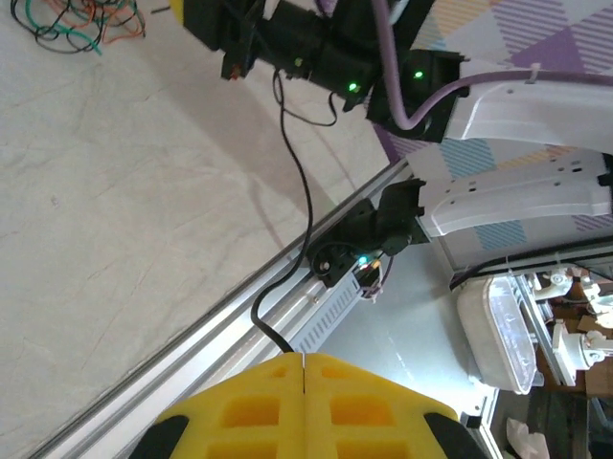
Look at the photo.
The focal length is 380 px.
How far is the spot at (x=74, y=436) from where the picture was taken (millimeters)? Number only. 298
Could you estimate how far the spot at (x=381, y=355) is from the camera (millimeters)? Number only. 605
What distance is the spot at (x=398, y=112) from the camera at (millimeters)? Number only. 325
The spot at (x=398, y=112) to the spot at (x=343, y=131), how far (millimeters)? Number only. 362
